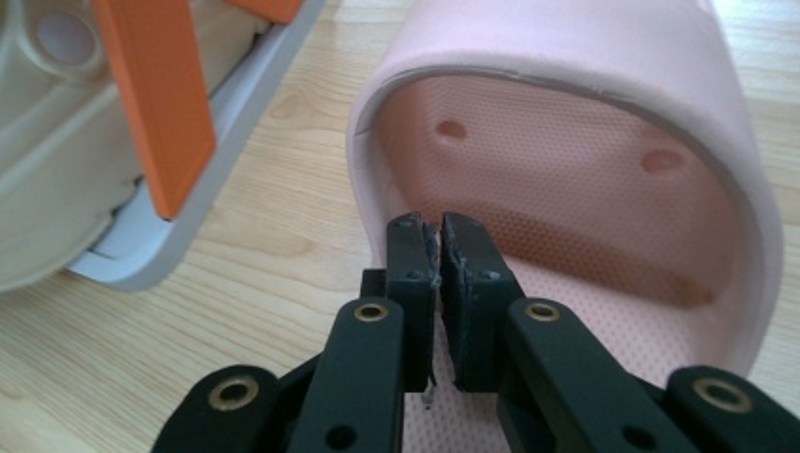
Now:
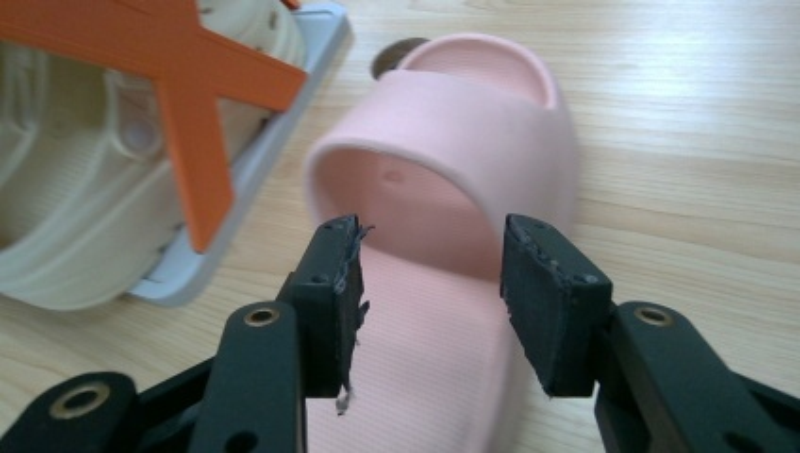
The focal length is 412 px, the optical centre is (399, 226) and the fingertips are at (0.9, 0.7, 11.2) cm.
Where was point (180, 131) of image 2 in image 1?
[129, 38]
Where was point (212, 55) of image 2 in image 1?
out of view
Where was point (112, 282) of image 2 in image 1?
[45, 255]
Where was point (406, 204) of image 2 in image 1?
[466, 167]
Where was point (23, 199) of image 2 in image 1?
out of view
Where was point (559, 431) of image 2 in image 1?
out of view
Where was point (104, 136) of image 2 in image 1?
[6, 38]
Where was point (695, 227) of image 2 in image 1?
out of view
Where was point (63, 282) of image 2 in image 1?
out of view
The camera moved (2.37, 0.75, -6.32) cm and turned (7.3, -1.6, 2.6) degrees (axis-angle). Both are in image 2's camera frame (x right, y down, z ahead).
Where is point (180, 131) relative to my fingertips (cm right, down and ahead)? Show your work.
In image 1: (129, 38)
Lens distortion: small
Without the rotation = (129, 38) rotated by (-7.3, 1.6, -2.6) degrees = (150, 112)
Shift in x = 150 - 180 = -30 px
Pixels from centre = 150 - 399 = -249 px
Depth = (focal length × move right - pixels from centre × move ahead) / shift = (412 × 2.37 - (-249) × (-6.32)) / (-30) = (976.44 - 1573.68) / (-30) = -597.24 / (-30) = 19.9 cm
Right of the camera = (x - centre x) × depth / focal length = (180 - 399) × 19.9 / 412 = -10.6 cm
Down from the camera = (y - centre y) × depth / focal length = (131 - 226) × 19.9 / 412 = -4.6 cm
From the fingertips = (right, down, depth) - fingertips = (-10.6, -4.6, 19.9) - (0.9, 0.7, 11.2) = (-11.5, -5.3, 8.7) cm
Between the fingers? no
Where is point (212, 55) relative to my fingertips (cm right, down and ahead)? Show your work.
In image 1: out of view, so can't triangulate
Estimated depth ≈ 21.1 cm
Right of the camera = (x - centre x) × depth / focal length = (212 - 399) × 21.1 / 412 = -9.6 cm
Down from the camera = (y - centre y) × depth / focal length = (55 - 226) × 21.1 / 412 = -8.8 cm
From the fingertips = (right, down, depth) - fingertips = (-9.6, -8.8, 21.1) - (0.9, 0.7, 11.2) = (-10.5, -9.5, 9.9) cm
Between the fingers? no
